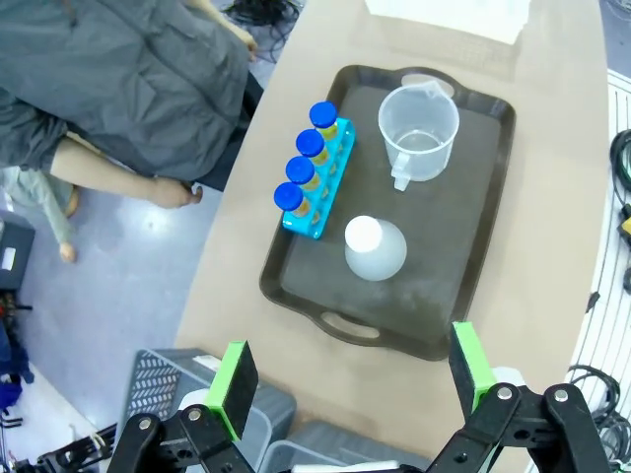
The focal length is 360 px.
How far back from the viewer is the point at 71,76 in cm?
40.4

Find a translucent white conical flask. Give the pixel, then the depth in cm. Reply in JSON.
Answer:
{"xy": [375, 248], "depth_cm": 36.3}

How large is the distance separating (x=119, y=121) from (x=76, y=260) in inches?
70.06

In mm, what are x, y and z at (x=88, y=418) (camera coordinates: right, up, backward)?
(-1375, -1055, -1649)

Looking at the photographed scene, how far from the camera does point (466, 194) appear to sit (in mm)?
476

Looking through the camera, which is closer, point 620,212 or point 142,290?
point 620,212

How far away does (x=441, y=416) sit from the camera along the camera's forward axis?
440 millimetres

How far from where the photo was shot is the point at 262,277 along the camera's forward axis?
0.51 metres

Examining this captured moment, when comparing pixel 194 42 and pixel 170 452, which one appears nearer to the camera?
pixel 170 452

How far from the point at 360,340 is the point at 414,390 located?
11.1 cm

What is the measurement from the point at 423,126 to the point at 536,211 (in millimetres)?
210

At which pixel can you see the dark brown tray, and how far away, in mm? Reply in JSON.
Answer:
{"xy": [473, 267], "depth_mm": 445}

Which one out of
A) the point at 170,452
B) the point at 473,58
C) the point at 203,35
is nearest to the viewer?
the point at 170,452

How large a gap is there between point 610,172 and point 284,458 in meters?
0.76

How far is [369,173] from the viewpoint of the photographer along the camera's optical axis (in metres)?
0.52

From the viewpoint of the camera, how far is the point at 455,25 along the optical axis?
0.51 meters

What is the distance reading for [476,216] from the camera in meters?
0.47

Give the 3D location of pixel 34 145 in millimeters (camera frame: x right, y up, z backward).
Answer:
(-471, 161, -446)

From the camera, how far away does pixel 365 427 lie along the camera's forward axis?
18.28 inches

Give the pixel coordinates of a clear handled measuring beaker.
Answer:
(419, 130)
